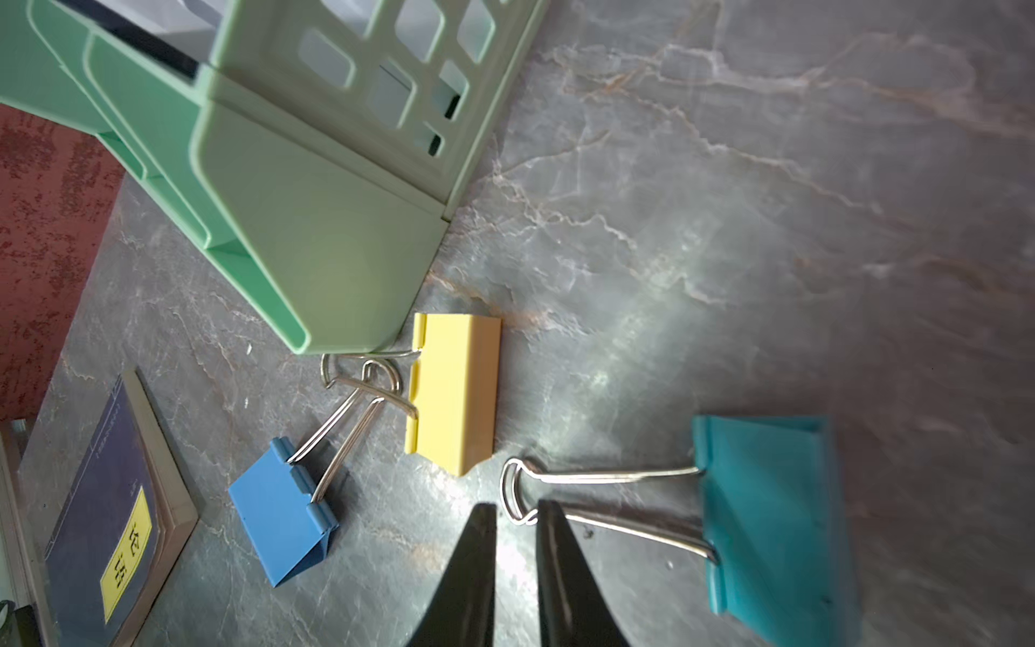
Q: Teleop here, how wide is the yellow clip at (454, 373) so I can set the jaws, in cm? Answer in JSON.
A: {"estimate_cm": 3.4}
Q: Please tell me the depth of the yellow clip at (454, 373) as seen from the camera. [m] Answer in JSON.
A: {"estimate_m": 0.133}
